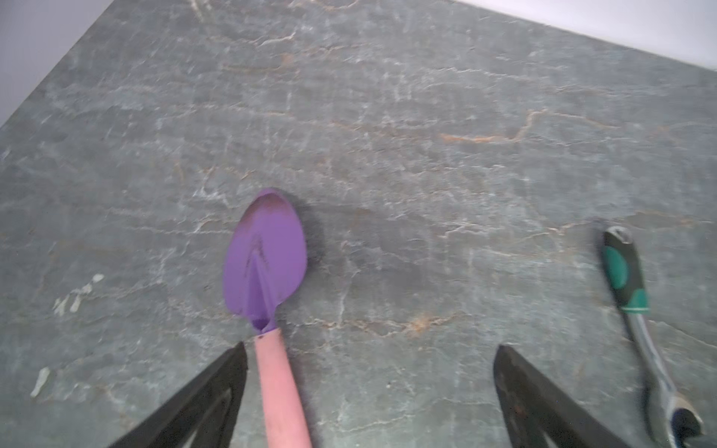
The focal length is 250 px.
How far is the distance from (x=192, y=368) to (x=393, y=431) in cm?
15.0

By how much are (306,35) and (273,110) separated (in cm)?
10.3

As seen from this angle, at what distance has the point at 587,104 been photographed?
0.906 feet

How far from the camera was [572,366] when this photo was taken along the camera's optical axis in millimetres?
194

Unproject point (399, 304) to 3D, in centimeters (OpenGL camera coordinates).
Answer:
(3.0, -6.3, -20.2)

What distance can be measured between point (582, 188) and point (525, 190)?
0.056 m

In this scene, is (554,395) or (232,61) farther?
(232,61)

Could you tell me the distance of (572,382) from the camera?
190 mm

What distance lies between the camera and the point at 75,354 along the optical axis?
183mm

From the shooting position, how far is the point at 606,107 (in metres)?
0.276

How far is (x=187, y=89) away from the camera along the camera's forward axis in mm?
259

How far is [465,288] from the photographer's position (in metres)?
0.208

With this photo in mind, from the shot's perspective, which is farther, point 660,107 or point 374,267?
point 660,107

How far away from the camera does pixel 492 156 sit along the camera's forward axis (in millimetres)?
249

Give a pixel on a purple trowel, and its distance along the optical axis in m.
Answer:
(266, 255), 0.183 m

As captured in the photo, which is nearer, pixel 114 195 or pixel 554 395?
pixel 554 395

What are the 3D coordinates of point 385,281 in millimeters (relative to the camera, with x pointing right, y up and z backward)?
(19, -47, -208)

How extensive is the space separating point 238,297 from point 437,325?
15.1cm
